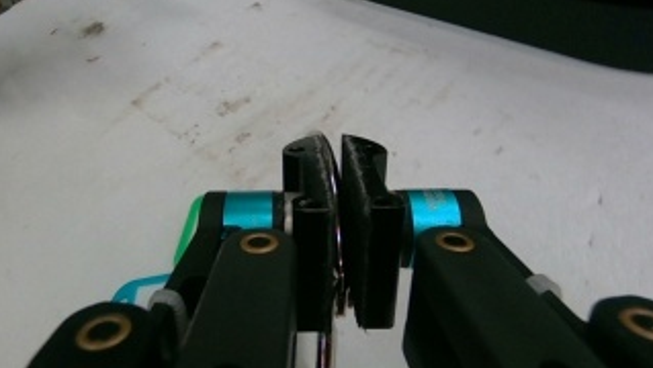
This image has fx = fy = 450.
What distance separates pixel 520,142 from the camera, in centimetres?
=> Somewhere near 19.8 centimetres.
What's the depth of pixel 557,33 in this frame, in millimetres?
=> 220 millimetres, roughly.
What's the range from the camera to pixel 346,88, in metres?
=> Roughly 0.247 metres.
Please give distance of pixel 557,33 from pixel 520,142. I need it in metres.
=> Around 0.063 metres, point to point.
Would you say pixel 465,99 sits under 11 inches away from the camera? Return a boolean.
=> true
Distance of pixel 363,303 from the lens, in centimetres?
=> The depth is 8.8 centimetres.
